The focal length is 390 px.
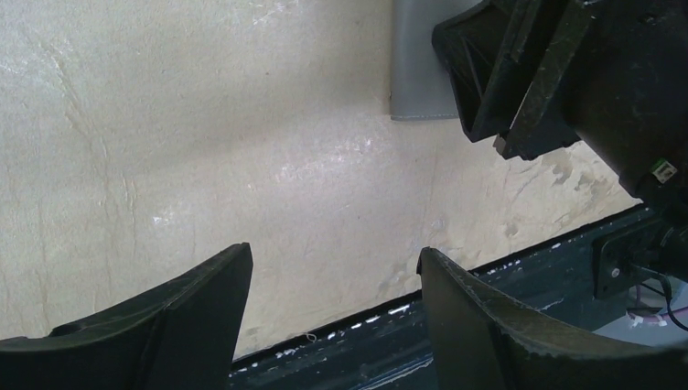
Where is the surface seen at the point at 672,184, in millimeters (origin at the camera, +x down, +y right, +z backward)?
(-3, 100, -115)

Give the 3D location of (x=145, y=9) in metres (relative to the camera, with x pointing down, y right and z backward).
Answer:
(-0.092, -0.098, -0.194)

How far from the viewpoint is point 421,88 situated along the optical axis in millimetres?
252

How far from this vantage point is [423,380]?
1.122 ft

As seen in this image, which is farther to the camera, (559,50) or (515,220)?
(515,220)

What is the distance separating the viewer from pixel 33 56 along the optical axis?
187 millimetres

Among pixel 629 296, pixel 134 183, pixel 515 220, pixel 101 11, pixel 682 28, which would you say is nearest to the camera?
pixel 682 28

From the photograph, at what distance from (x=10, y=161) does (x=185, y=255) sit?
9.8 cm

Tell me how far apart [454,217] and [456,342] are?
0.703ft

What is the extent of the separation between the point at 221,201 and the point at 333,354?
15.1cm

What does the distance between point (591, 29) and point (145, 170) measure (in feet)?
0.709

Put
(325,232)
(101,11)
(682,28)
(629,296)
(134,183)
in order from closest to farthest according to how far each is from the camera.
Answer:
1. (682,28)
2. (101,11)
3. (134,183)
4. (325,232)
5. (629,296)

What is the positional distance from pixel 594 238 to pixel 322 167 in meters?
0.283

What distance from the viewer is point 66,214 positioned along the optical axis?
21.5 cm

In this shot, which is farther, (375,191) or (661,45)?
(375,191)

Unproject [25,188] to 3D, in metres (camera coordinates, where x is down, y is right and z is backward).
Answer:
(-0.004, -0.163, -0.204)

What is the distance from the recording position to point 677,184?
0.114m

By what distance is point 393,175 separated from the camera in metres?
0.273

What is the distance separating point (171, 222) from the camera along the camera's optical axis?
23.4 cm

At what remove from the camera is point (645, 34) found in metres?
0.119

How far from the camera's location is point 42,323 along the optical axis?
0.230 m

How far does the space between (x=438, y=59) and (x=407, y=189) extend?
0.298 ft
